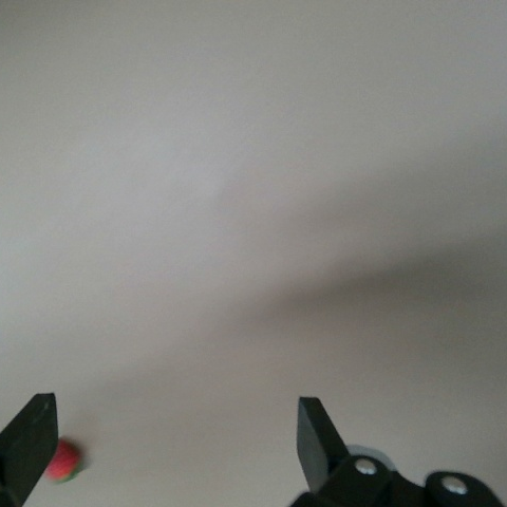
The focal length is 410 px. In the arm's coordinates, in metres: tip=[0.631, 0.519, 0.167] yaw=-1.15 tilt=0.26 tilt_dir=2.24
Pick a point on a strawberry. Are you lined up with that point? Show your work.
Strawberry: at (64, 462)
Spot straight below the gripper: (246, 291)
Error right in the image ≈ -0.176 m
Error up in the image ≈ -0.181 m
Image right, in the arm's axes = (cos(yaw), sin(yaw)) = (cos(-1.15), sin(-1.15)) = (0.408, -0.913)
Image up, in the arm's axes = (-sin(yaw), cos(yaw)) = (0.913, 0.408)
Move = error right × image right + error up × image up = -0.176 × (0.408, -0.913) + (-0.181) × (0.913, 0.408) = (-0.237, 0.087) m
New position = tip + move = (0.631, 0.519) + (-0.237, 0.087) = (0.394, 0.606) m
Length of the move = √((-0.237)² + 0.087²) = 0.252 m
Lined up (within 0.02 m)? 0.252 ≥ 0.02, so no
